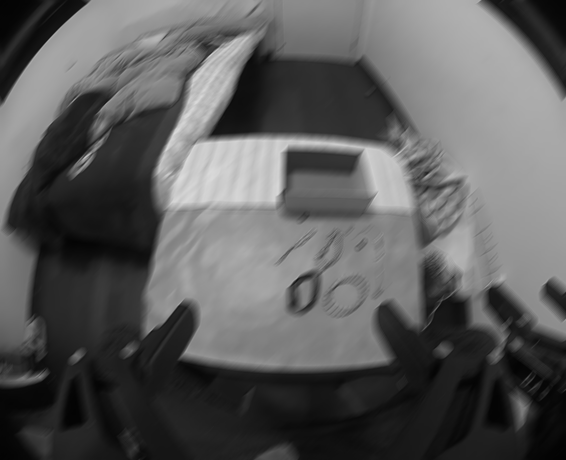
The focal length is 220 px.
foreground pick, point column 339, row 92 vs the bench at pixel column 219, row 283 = bench at pixel column 219, row 283
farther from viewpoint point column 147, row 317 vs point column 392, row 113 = point column 392, row 113
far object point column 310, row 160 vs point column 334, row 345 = point column 310, row 160
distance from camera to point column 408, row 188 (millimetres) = 471
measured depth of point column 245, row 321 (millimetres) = 361
